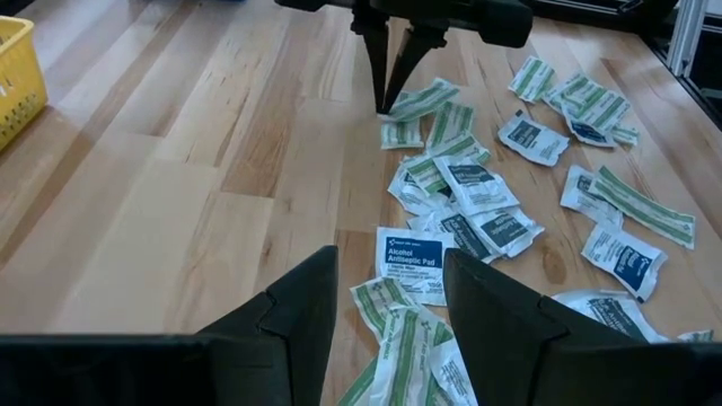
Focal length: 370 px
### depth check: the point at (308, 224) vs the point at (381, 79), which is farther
point at (381, 79)

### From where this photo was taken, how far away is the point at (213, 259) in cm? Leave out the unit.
22.0

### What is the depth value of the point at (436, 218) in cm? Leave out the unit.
25.9

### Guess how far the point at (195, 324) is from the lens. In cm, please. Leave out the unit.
19.6

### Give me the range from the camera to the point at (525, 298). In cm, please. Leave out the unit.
7.3

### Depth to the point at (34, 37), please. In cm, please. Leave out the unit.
32.5

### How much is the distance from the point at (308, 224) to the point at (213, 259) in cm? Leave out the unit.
6.2

